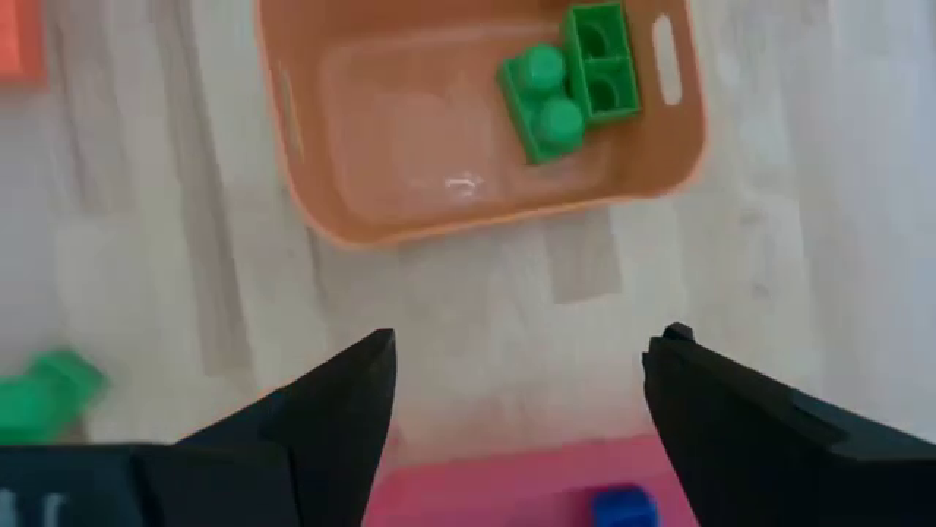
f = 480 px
Does the orange tray at column 404, row 161 appear on the left or right relative to the tool tip?
A) right B) left
=> B)
What is the depth gap between the gripper fingertips and the blue block at column 622, row 507, along the approach direction only?
A) 11 cm B) 8 cm
=> A)
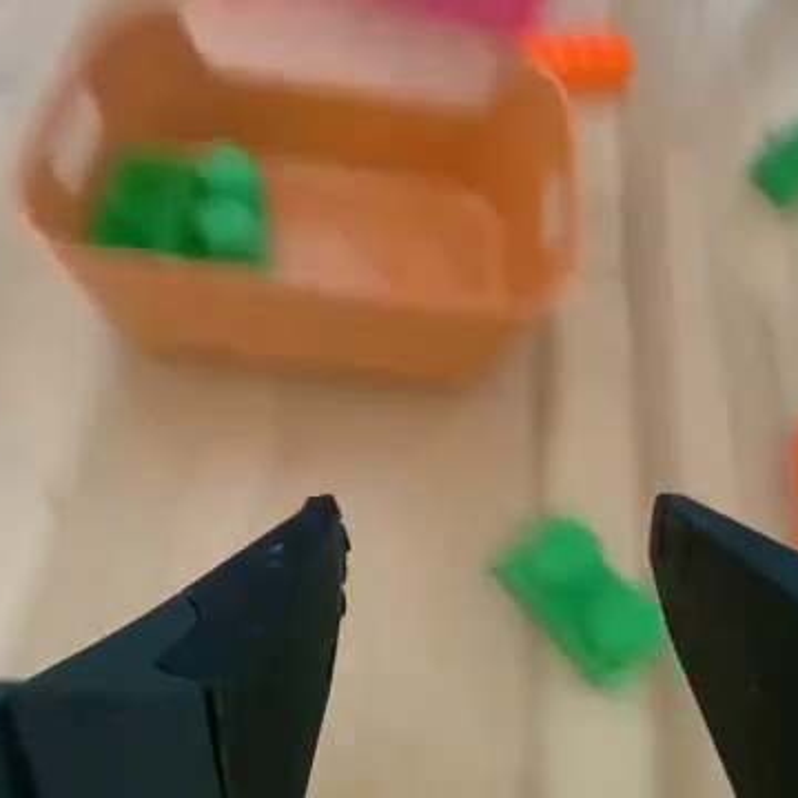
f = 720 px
Does the green block at column 599, row 617 appear on the left or right relative to the tool tip?
A) left B) right
=> B)
What is the depth gap between the gripper fingertips and the green block at column 599, row 617, along the approach direction only?
A) 5 cm B) 12 cm C) 8 cm
=> B)
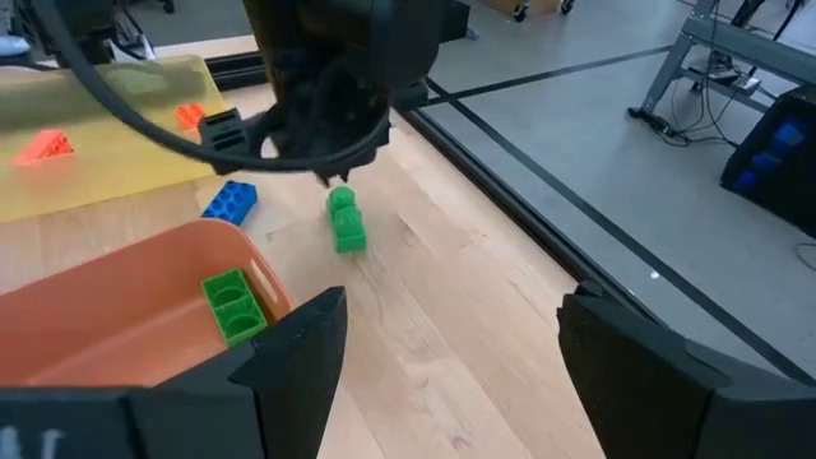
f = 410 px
Does the blue studded plastic brick at column 236, row 198 appear on the left or right relative to the tool tip?
A) right B) left
=> B)
What is the depth gap between the gripper fingertips and the small green block at column 236, row 310, along the approach direction only?
A) 64 cm B) 18 cm C) 9 cm D) 34 cm
=> B)
